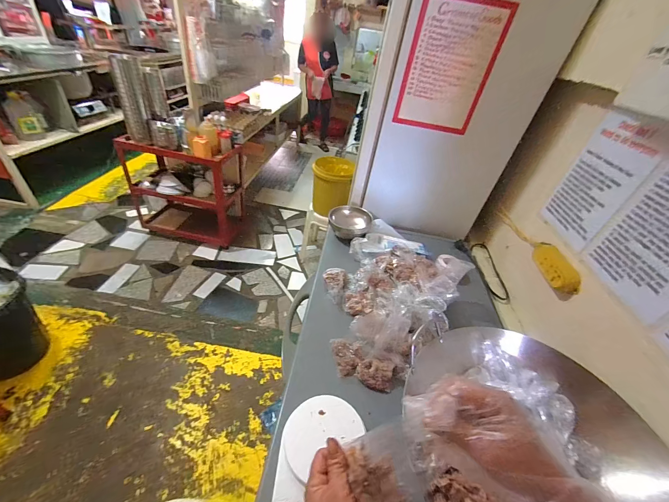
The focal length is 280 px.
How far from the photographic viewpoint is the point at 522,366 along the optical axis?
0.566 m

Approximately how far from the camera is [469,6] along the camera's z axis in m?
0.742

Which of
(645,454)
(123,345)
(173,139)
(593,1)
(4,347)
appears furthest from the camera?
(173,139)

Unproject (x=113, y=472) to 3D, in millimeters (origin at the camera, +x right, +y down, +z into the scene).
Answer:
(-832, 834, 1061)

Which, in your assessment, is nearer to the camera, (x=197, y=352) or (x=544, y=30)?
(x=544, y=30)

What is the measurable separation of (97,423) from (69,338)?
0.529 metres

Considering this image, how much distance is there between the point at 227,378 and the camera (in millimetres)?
1395

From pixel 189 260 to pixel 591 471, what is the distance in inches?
86.80

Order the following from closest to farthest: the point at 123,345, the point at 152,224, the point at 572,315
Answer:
the point at 572,315 < the point at 123,345 < the point at 152,224

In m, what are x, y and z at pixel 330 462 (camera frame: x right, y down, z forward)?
(-0.004, 0.248, 0.330)

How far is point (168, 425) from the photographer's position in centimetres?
120.8

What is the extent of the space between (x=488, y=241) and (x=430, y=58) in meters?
0.669

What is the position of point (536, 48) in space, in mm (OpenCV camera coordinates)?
(634, -632, 881)

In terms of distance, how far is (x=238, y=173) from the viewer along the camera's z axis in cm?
219.4

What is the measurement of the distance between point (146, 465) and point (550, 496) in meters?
1.407

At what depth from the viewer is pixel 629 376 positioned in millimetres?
519

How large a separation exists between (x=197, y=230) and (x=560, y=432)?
2.330 metres

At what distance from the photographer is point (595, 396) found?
505 mm

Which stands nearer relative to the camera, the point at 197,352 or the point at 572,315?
the point at 572,315

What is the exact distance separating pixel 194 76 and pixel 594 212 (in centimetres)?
222.8

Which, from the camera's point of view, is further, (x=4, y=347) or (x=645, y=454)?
(x=4, y=347)

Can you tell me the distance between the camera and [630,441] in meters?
0.463

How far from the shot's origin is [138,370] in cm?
138.1
